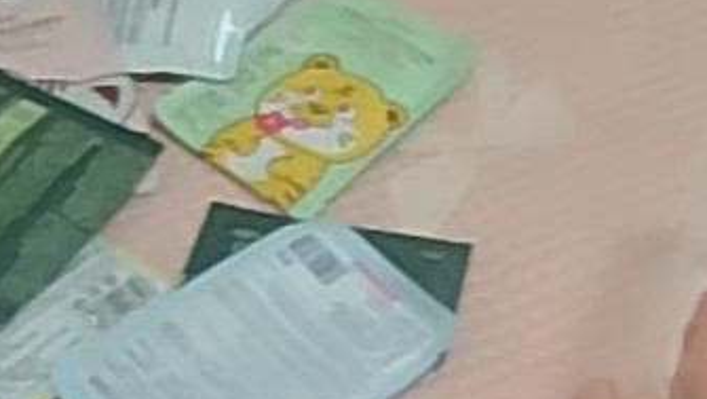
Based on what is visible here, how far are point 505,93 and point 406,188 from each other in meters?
0.088

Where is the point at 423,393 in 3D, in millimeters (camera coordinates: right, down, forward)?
(30, 84, 631)

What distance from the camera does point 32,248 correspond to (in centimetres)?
67.6

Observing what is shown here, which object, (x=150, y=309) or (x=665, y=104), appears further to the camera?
(x=665, y=104)

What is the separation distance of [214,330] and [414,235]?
10.8 centimetres

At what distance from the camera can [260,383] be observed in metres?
0.631

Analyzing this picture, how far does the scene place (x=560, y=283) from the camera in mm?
674

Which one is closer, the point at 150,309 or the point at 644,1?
the point at 150,309

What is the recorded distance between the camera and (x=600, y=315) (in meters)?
0.659

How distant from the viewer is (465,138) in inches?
29.11

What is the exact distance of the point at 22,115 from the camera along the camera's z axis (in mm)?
726

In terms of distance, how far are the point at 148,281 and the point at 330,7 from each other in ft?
0.657

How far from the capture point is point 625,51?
0.780 metres

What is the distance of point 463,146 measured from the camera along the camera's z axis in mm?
736

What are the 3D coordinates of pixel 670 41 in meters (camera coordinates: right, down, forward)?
(0.173, -0.087, 0.784)

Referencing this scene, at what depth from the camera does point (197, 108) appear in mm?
745

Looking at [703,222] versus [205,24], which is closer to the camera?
[703,222]

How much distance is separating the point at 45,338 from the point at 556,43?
0.320 m

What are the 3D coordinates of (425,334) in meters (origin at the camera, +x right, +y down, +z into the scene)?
(0.032, 0.060, 0.645)

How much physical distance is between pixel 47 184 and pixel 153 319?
0.302 feet

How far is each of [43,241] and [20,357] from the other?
0.208ft
